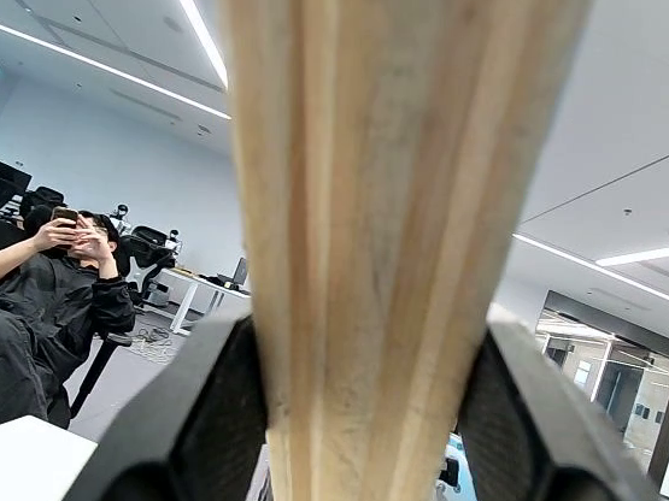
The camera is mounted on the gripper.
How far off is the spot at pixel (445, 248) from whoever took this picture?
Close to 2.4 inches.
Does the spot at pixel (394, 255) sit beyond the 4 inches mark from the camera?
no
Camera-to-wooden leg at (389, 131) range?
The camera is 2.1 inches from the wooden leg at (389, 131).
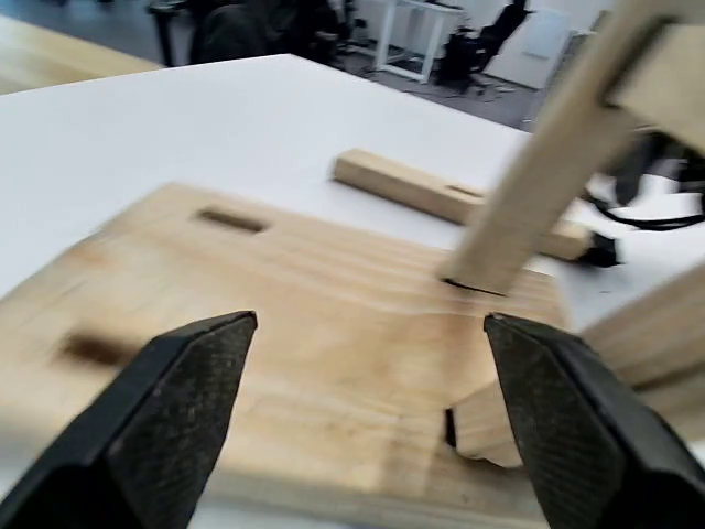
How far off is the board at (332, 320) from whoever took this picture?
Close to 5.7 inches.
Does the spot at pixel (208, 425) sit beyond the 6 inches mark from the camera?
no
Camera-to-spot at pixel (304, 396) range?
The camera is 4.6 inches from the spot at pixel (304, 396).
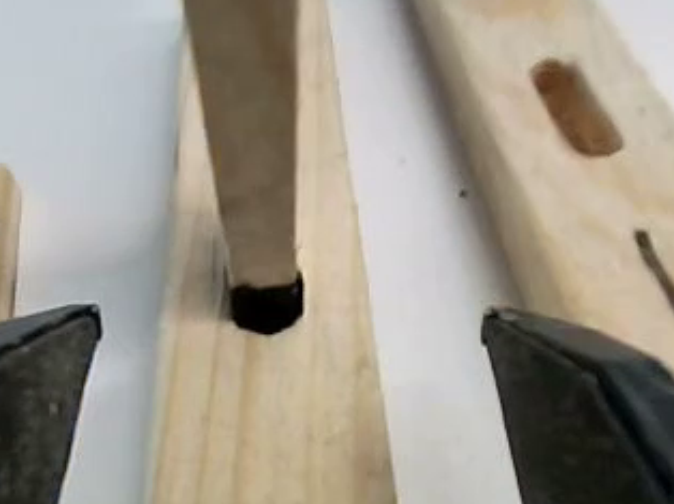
How far off is the spot at pixel (181, 421) from whoever took this picture?
Close to 4.2 inches.
Does the spot at pixel (232, 477) sit beyond the 6 inches mark from the camera?
no
Camera-to-spot at pixel (357, 365) range?
The camera is 4.4 inches from the spot at pixel (357, 365).
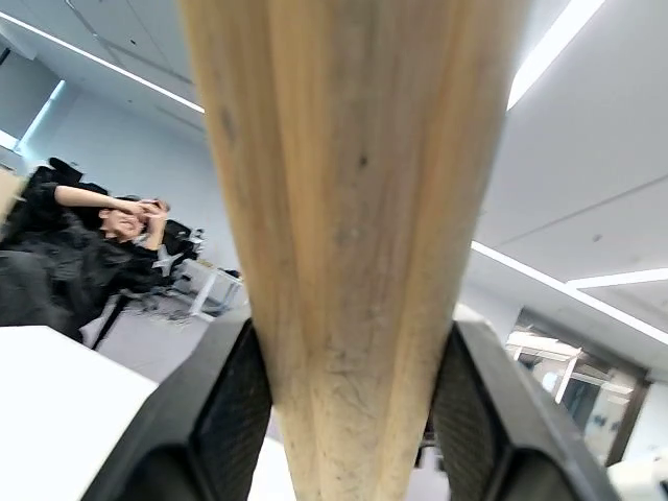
How far off is the spot at pixel (408, 332) from whoever took this picture?
Close to 2.7 inches.
Does the spot at pixel (214, 373) sit beyond the 1 inch mark from the camera?
yes
Camera-to-leg at (355, 209) range?
The camera is 2.1 inches from the leg at (355, 209).
